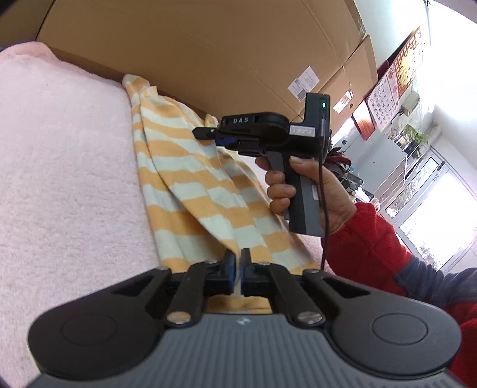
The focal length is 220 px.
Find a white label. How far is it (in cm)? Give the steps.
Position in the image: (295, 129)
Endpoints: (289, 129), (315, 132)
Size in pixels = √((315 − 289)² + (132 − 129)²) = 26 px
Physical size ≈ 3.0 cm
Distance = focal length × physical size ÷ size in pixels = 220 × 3.0 ÷ 26 = 25.4 cm
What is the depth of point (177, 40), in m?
0.317
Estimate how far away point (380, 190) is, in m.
1.253
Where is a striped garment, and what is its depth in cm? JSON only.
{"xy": [207, 203], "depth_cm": 19.6}
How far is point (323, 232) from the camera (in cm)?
25.4
